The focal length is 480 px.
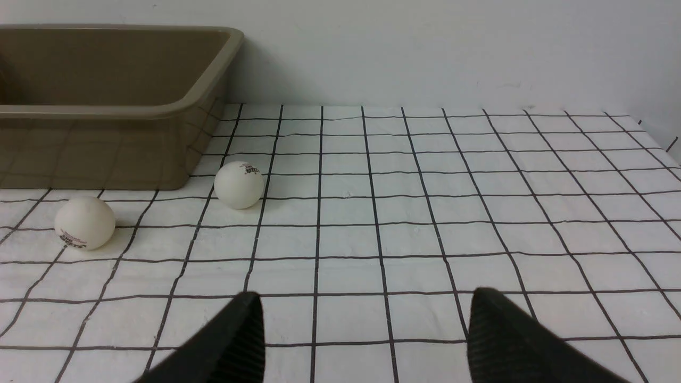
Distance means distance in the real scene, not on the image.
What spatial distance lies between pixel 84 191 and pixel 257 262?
0.183 m

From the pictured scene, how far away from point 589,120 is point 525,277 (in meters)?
0.328

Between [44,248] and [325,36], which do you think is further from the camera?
[325,36]

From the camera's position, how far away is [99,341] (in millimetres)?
293

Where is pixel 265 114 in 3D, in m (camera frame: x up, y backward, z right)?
(0.096, -0.569, -0.089)

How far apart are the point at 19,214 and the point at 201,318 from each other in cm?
20.2

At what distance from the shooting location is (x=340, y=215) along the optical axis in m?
0.409

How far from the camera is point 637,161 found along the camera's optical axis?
1.678 feet

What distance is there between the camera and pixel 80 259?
0.352 m

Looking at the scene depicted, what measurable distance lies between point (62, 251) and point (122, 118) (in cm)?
10.8

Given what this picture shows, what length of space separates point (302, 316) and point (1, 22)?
1.609 feet

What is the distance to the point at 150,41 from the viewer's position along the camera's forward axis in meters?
0.515

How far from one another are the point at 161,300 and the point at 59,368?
0.224 feet

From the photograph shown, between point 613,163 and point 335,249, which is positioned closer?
point 335,249

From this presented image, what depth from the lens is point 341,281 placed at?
34.3 centimetres

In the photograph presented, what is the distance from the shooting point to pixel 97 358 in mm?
283

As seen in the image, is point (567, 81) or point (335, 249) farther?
point (567, 81)

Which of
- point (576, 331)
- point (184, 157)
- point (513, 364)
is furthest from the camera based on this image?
point (184, 157)

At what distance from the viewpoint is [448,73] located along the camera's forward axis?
1.881ft

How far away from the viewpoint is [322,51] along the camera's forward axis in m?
0.554

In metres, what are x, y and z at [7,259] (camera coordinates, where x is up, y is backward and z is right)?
(-0.046, -0.349, -0.241)

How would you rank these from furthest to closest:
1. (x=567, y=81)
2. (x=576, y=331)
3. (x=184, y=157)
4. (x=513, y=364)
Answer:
(x=567, y=81)
(x=184, y=157)
(x=576, y=331)
(x=513, y=364)

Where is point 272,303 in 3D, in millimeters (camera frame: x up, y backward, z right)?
(-72, -323, -45)
